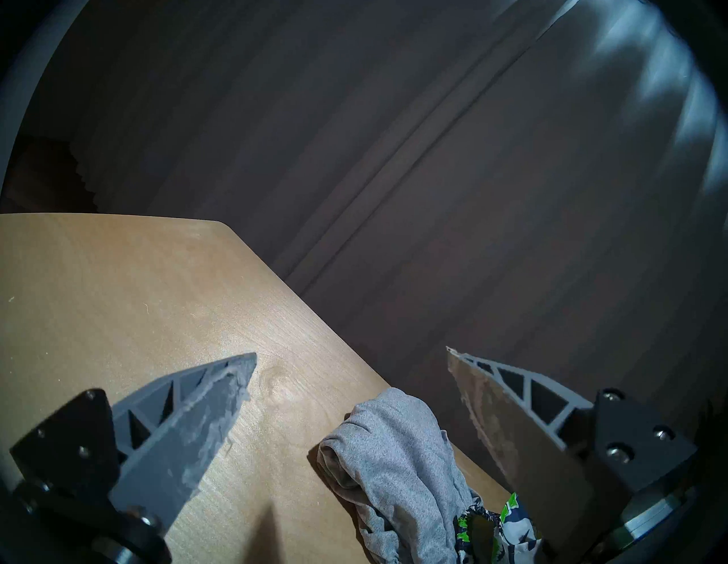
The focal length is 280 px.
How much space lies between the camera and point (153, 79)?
97.9 centimetres

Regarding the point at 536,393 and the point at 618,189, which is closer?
the point at 536,393

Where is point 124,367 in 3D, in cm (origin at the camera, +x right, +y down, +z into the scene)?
(-17.1, 6.1, 17.0)

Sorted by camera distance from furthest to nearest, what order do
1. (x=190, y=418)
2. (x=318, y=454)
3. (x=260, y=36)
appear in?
(x=260, y=36), (x=318, y=454), (x=190, y=418)

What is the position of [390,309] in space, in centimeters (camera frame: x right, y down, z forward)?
(9.4, 9.7, 96.9)

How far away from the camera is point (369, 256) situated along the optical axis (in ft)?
3.127

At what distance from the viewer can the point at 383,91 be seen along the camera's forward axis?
0.862 metres

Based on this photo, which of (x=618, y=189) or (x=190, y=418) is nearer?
(x=190, y=418)

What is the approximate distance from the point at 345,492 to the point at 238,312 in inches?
8.54

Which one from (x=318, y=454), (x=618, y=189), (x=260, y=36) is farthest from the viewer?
(x=260, y=36)

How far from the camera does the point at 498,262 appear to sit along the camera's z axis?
2.925ft

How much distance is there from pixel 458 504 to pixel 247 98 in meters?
1.249

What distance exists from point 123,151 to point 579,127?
1836 mm

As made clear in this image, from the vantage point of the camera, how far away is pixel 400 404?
1.107 feet

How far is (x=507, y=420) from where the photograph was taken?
75 mm

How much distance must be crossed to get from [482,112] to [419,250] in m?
0.494

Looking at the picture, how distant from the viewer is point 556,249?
33.53 inches

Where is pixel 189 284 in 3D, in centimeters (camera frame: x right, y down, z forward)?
(-19.1, 0.3, 28.7)

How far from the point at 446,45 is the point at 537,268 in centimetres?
80.1

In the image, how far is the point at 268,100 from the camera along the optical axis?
0.922 metres

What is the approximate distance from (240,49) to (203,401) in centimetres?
132.4

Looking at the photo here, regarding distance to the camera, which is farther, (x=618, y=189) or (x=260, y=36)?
(x=260, y=36)

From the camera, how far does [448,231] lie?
905 millimetres
